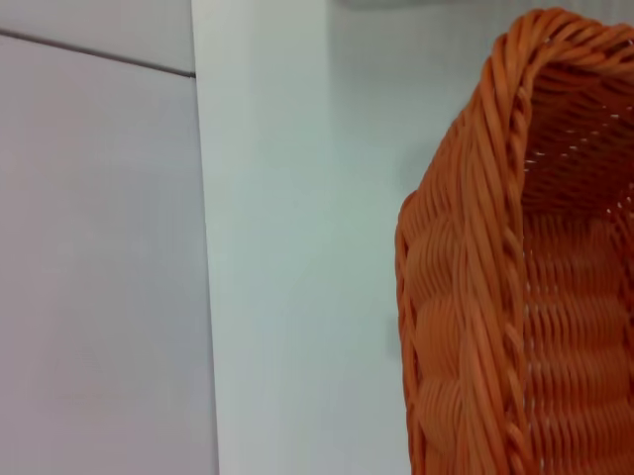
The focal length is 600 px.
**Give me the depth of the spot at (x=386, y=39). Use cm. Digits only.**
40.1

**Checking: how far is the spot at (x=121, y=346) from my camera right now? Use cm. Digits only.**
42.1

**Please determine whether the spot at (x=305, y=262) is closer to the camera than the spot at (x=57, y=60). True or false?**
False

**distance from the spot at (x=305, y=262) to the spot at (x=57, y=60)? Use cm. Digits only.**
21.5

